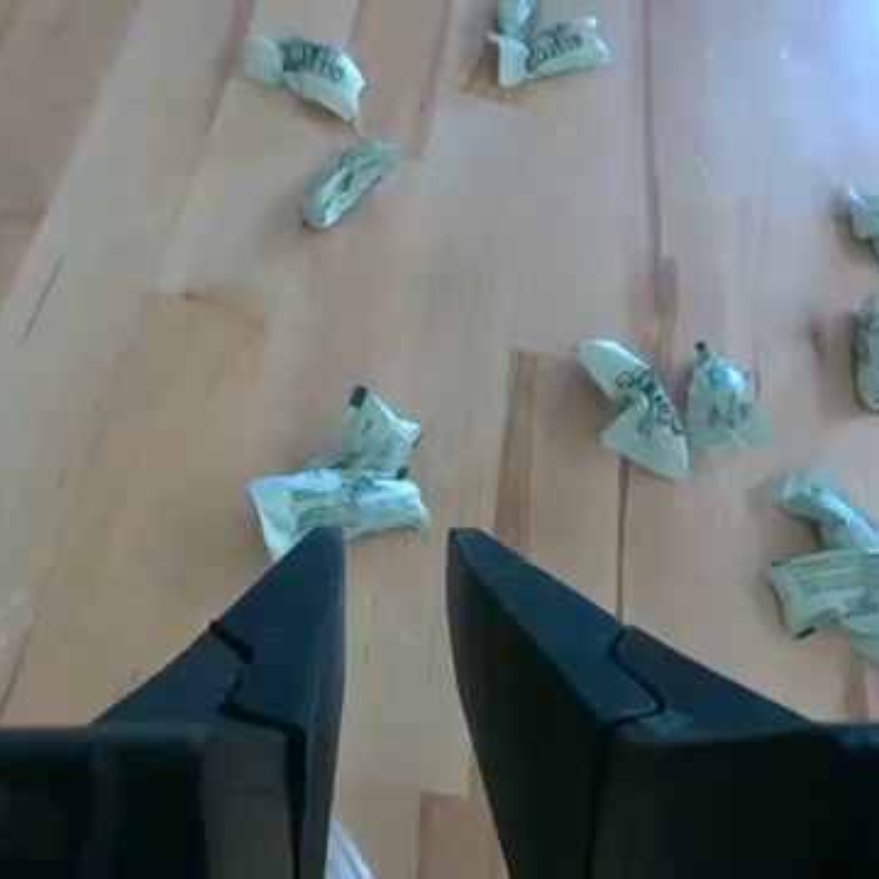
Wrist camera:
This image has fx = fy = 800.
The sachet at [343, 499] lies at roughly 0.24 meters from the camera.
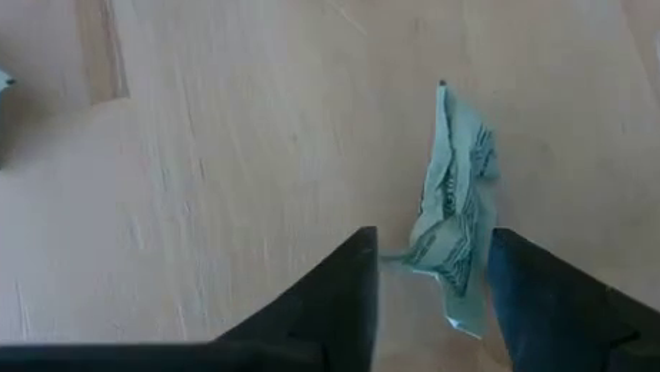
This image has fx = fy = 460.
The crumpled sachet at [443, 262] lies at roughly 0.10 meters from the camera.
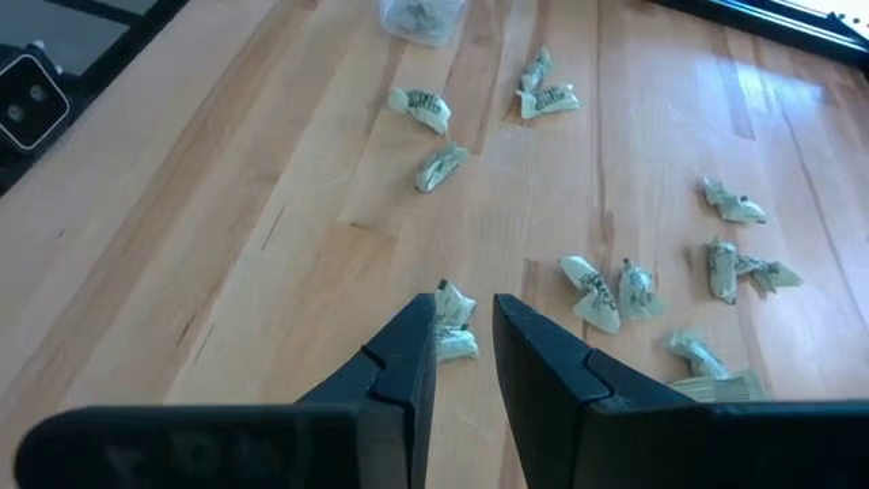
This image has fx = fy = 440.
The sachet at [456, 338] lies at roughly 0.25 meters from the camera.
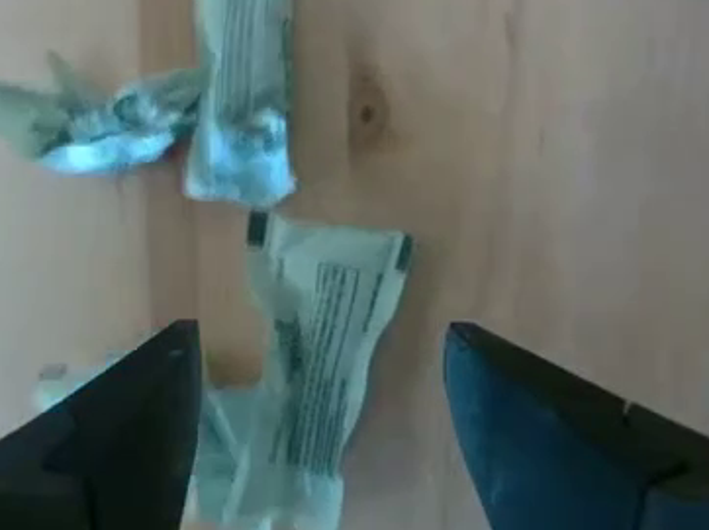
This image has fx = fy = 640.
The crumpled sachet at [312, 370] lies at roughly 0.12 meters from the camera.
